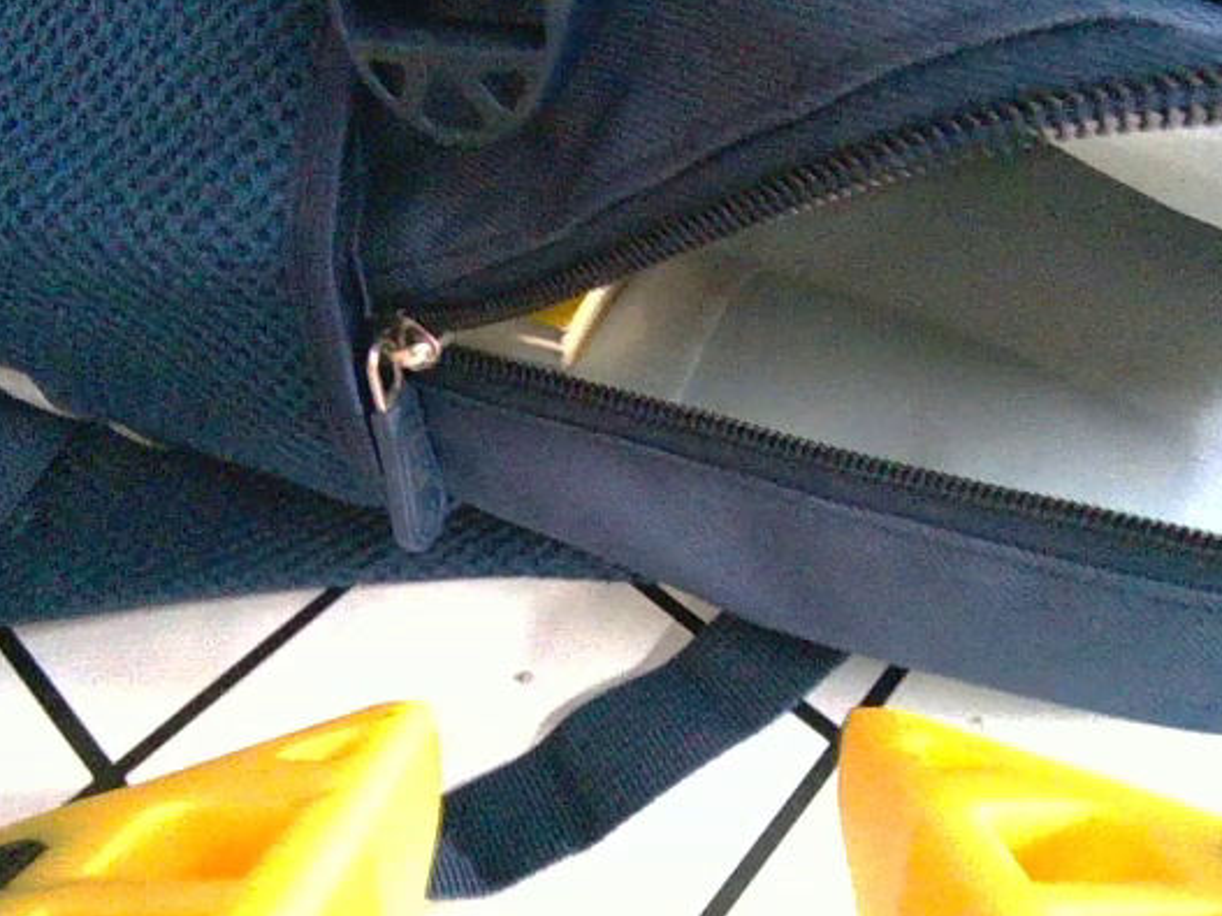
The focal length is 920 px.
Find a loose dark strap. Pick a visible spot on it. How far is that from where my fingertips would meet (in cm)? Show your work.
Where the fingertips would meet: at (637, 756), depth ≈ 9.4 cm
Loose dark strap: at (580, 757), depth ≈ 17.1 cm
Ahead = object depth - fingertip depth = 17.1 - 9.4 = 7.7 cm
Right of the fingertips ≈ -1.0 cm
Down from the fingertips ≈ 2.8 cm
Total distance = √(ahead² + right² + down²) = √(7.7² + (-1.0)² + 2.8²) = 8.3 cm
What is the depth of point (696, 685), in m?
0.180
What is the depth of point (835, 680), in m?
0.185
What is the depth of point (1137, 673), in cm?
14.6
